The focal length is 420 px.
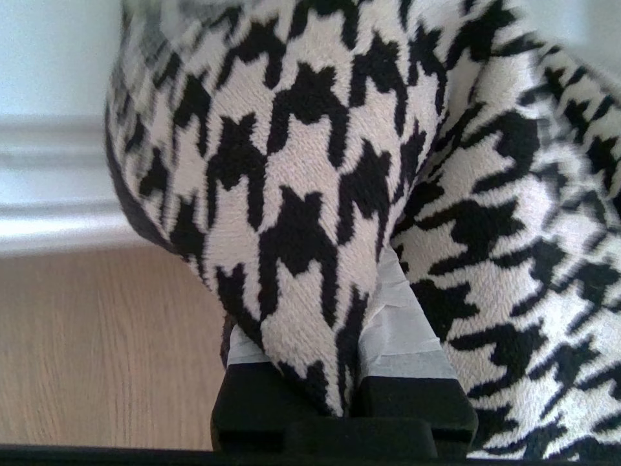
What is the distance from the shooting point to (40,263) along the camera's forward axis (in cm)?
41.4

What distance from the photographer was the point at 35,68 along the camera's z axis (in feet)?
1.140

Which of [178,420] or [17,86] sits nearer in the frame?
[17,86]

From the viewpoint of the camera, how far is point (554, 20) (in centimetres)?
61.6

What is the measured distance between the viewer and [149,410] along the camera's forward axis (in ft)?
1.519

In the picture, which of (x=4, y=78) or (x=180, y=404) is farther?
(x=180, y=404)

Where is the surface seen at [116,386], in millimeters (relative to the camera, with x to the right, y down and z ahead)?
(-215, 169, 448)

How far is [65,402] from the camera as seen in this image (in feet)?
1.393

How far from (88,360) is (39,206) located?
18.0cm

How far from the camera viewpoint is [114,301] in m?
0.447

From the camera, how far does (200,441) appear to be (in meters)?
0.490

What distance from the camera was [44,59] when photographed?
0.350 meters

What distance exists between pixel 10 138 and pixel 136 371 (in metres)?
0.270

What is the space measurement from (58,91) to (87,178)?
0.259 feet

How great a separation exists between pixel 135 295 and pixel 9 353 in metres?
0.132

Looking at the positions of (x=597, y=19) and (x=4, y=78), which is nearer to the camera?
(x=4, y=78)

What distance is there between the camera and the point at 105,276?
443mm

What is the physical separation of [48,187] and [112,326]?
0.168 metres

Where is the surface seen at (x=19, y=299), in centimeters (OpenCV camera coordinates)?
(-29.7, 6.7, 40.6)

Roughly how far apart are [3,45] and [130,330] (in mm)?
296

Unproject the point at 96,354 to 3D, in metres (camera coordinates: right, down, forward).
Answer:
(-0.233, 0.132, 0.438)
